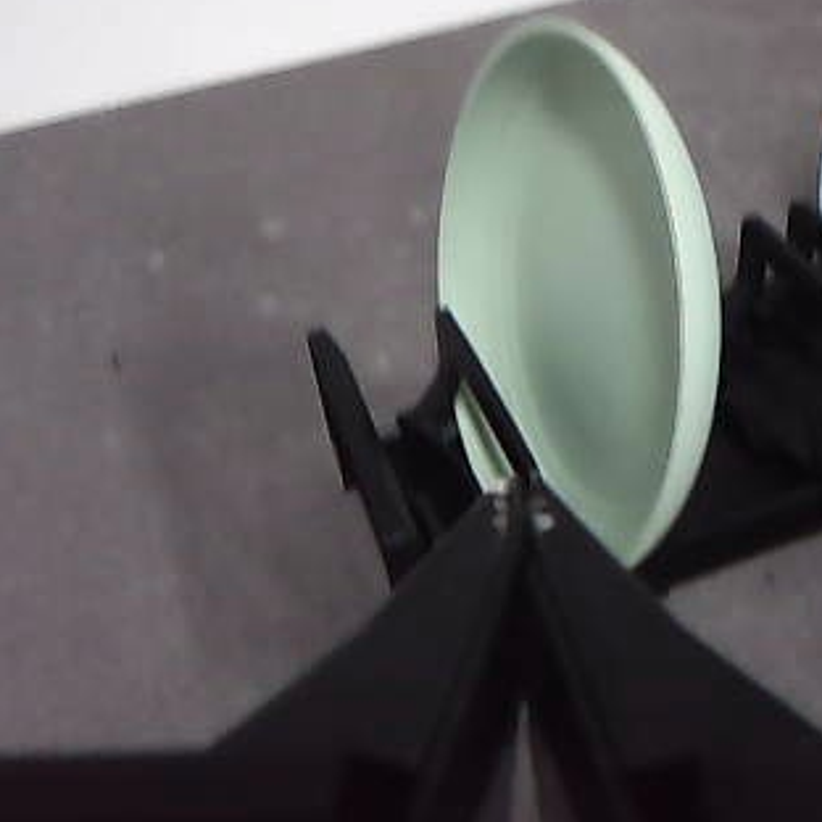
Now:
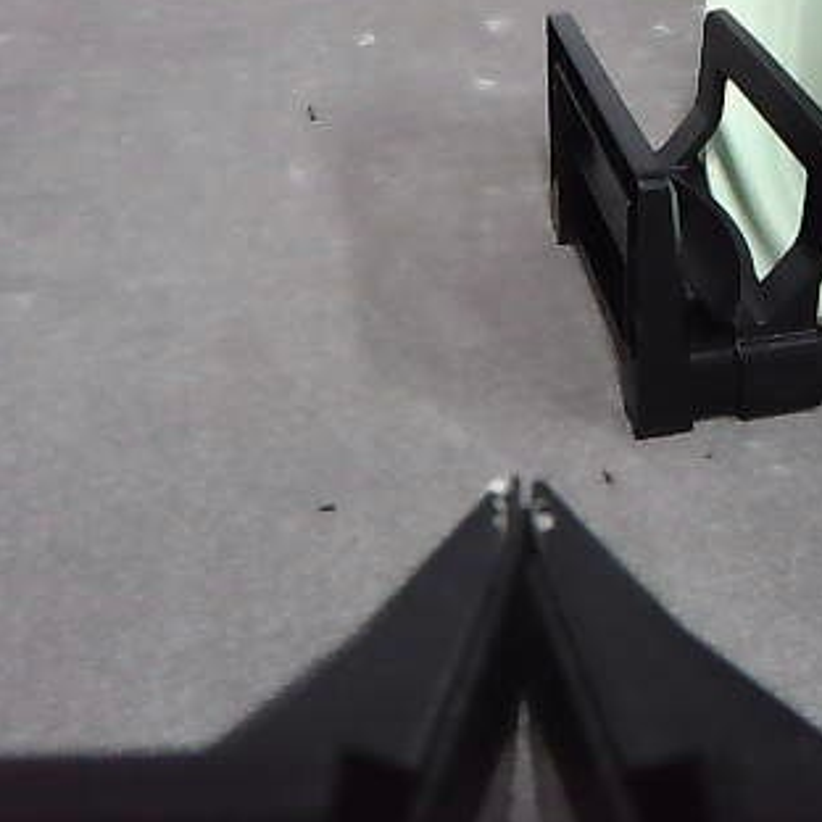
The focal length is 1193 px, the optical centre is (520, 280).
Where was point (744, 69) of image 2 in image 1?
[467, 365]
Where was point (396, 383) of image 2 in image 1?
[223, 667]
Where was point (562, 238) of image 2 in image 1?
[347, 485]
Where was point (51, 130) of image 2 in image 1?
out of view
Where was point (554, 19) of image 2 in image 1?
[312, 328]
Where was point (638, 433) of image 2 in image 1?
hidden
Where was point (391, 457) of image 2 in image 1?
hidden
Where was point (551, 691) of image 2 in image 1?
on the gripper
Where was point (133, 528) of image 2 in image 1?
out of view
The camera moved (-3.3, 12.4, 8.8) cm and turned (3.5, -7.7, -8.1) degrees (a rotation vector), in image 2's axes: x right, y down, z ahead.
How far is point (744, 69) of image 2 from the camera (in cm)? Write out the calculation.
In image 1: (467, 365)
Lens distortion: small
Corrected for the turn = (467, 365) rotated by (-3.5, 7.7, 8.1) degrees = (611, 442)
Parallax in y = 442 - 69 = 373 px
Pixels from centre = 442 - 280 = 162 px
Depth = (focal length · move down - pixels from centre · move ahead) / parallax = (1193 · 12.4 - 162 · 8.8) / 373 = (14793.2 - 1425.6) / 373 = 13367.6 / 373 = 35.8 cm
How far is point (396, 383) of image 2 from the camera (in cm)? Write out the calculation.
In image 1: (223, 667)
Lens distortion: small
Corrected for the turn = (223, 667) rotated by (-3.5, 7.7, 8.1) degrees = (328, 703)
Parallax in y = 703 - 383 = 320 px
Pixels from centre = 703 - 280 = 423 px
Depth = (focal length · move down - pixels from centre · move ahead) / parallax = (1193 · 12.4 - 423 · 8.8) / 320 = (14793.2 - 3722.4) / 320 = 11070.8 / 320 = 34.6 cm
